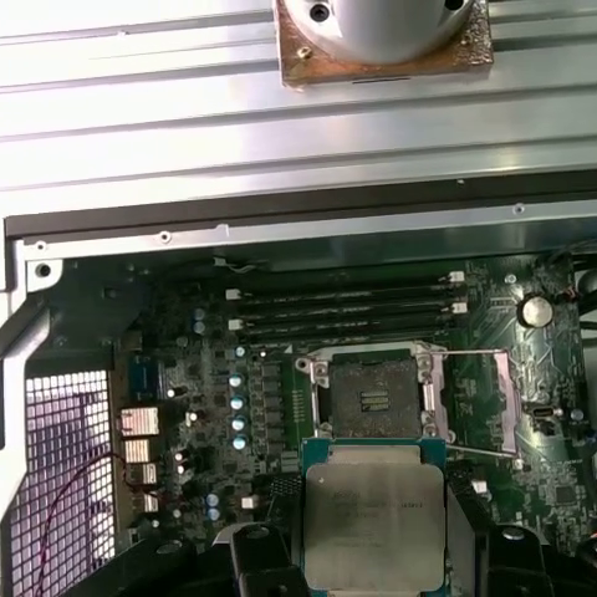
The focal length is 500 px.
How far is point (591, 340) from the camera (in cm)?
34.7
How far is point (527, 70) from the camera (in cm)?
36.7
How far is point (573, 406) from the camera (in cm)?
33.0
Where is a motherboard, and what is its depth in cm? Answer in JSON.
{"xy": [251, 361], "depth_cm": 33.5}
